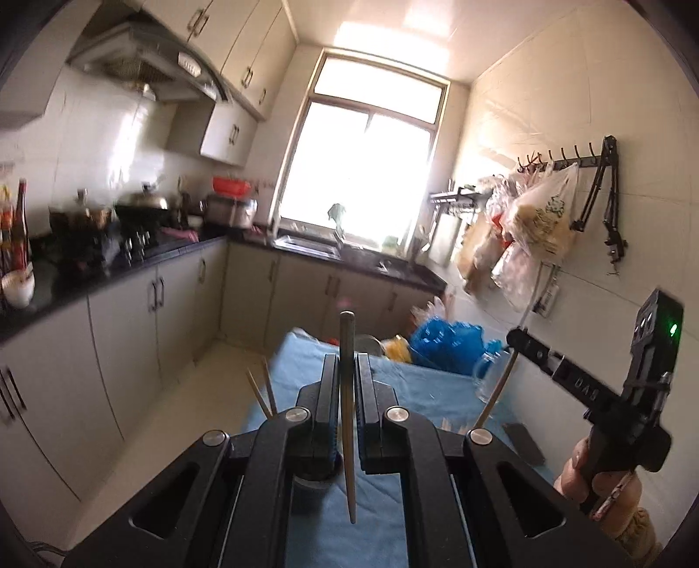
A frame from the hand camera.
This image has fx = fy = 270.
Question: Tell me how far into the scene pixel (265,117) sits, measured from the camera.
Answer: about 178.8 centimeters

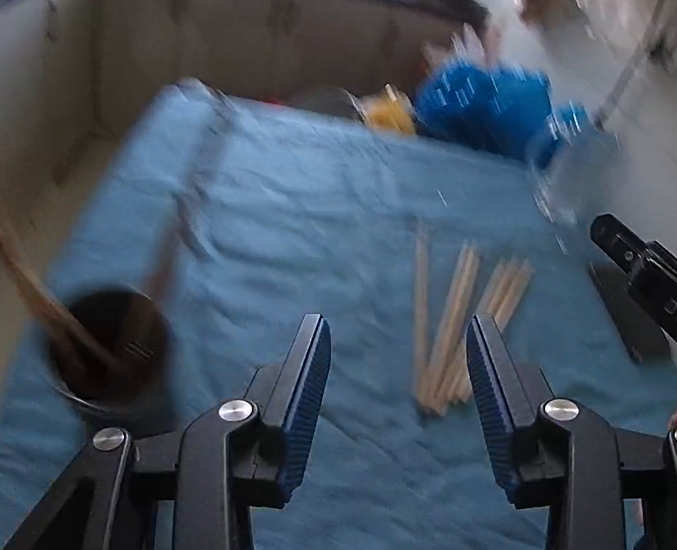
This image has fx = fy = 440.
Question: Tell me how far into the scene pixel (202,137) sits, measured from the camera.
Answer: about 54.4 centimeters

